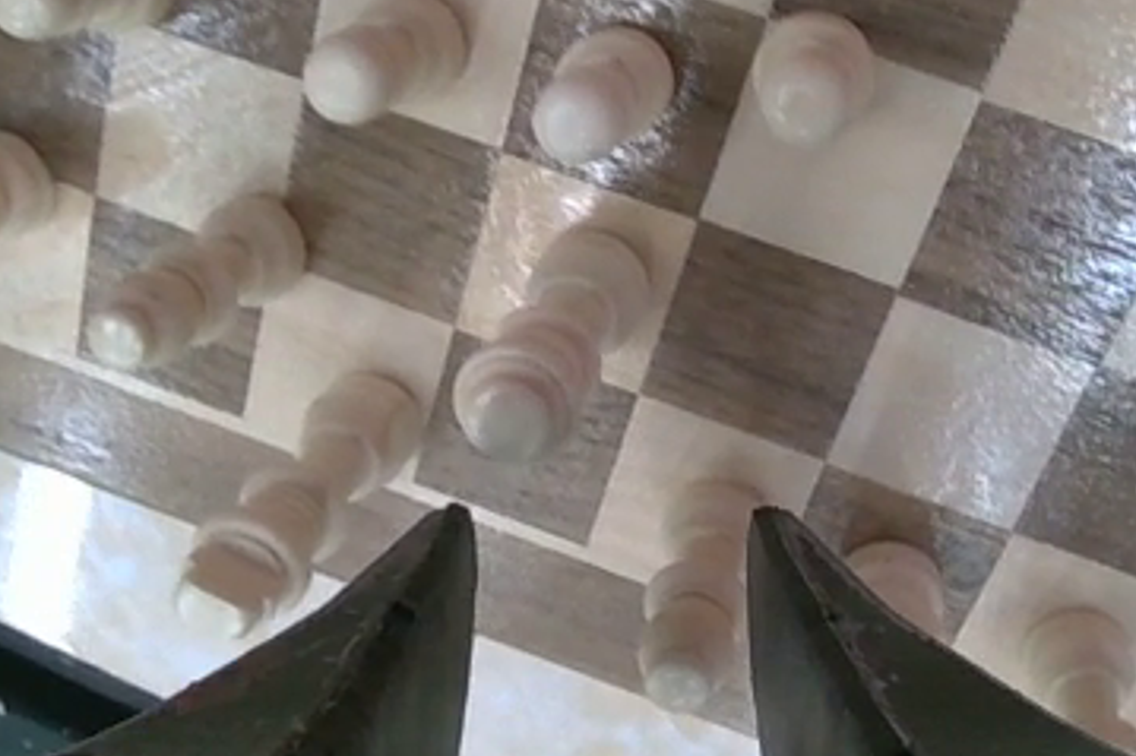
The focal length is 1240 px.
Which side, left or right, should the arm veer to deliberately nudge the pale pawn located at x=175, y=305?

Left.

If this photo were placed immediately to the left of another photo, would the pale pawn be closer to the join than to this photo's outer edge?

No.

